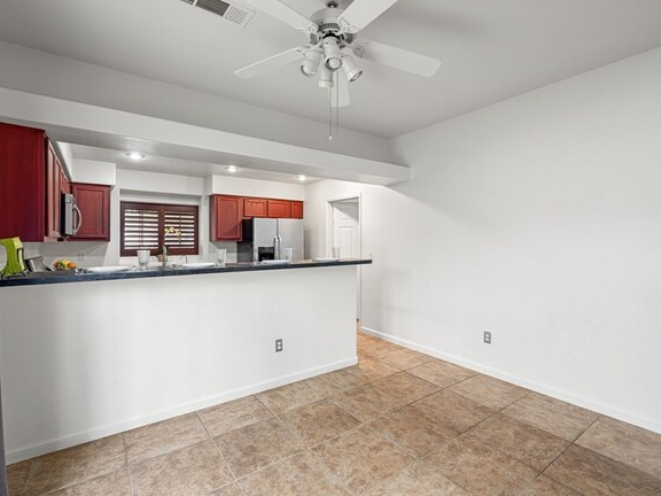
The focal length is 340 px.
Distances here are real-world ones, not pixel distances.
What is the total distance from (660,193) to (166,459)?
379 cm

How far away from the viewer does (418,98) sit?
323cm

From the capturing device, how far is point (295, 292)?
326 cm

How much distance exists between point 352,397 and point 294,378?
616mm

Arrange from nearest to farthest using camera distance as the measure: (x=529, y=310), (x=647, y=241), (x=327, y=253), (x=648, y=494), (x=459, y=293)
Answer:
(x=648, y=494), (x=647, y=241), (x=529, y=310), (x=459, y=293), (x=327, y=253)

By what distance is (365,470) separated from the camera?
6.64ft

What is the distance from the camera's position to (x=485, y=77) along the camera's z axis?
283 centimetres

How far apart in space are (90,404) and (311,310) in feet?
6.12

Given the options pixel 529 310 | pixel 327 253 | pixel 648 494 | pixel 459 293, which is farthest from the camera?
pixel 327 253

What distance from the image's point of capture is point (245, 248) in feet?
19.7

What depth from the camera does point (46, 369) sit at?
85.1 inches

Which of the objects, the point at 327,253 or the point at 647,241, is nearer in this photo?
the point at 647,241

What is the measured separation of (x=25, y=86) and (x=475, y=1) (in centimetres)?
298

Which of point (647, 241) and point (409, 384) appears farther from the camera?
point (409, 384)

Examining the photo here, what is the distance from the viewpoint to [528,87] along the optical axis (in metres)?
3.04

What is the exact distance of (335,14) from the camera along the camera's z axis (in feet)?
5.63

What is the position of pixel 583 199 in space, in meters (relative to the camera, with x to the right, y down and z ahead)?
(2.08, -0.40, 2.82)

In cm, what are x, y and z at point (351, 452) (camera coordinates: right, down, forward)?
(13, 131, 218)

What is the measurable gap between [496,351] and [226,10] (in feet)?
11.8

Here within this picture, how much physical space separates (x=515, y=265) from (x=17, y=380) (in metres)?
3.94

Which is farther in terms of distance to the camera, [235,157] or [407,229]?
[407,229]

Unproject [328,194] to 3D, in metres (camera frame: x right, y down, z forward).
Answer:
(-0.04, -0.93, 5.87)

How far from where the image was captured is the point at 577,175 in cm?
285
